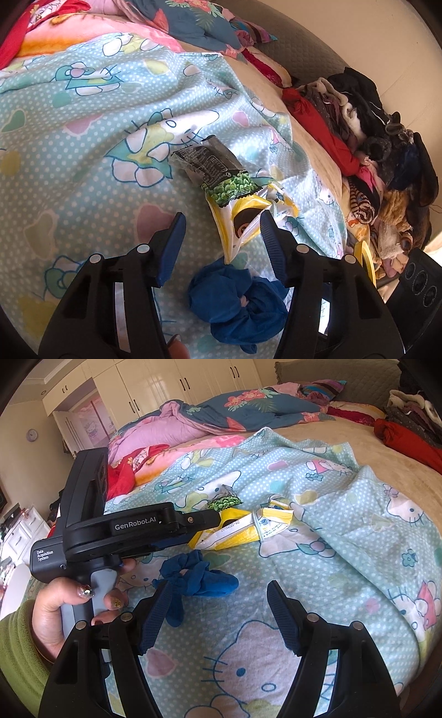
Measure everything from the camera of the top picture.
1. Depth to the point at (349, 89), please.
70.4 centimeters, roughly.
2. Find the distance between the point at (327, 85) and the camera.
About 68.7 centimeters from the camera.
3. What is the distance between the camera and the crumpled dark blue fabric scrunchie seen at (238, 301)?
About 8.6 centimeters.
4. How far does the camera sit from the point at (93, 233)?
The point at (93, 233) sits about 7.9 centimeters away.
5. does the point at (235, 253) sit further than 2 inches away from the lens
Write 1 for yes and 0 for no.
1
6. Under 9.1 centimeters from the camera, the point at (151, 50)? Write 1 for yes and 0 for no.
0
